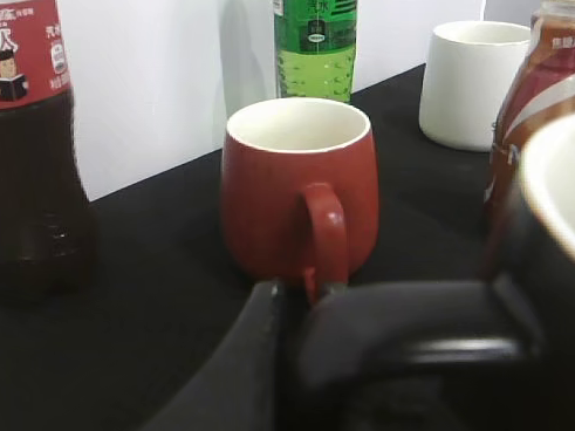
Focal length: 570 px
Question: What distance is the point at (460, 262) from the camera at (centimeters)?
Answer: That's 33.3 cm.

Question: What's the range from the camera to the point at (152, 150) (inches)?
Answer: I'd say 17.0 in.

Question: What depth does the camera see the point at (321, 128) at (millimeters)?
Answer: About 339 mm.

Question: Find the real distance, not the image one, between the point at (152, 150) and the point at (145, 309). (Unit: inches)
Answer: approx 6.6 in

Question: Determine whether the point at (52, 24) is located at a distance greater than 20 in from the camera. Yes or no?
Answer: No.

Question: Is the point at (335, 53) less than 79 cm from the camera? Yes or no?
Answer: Yes.

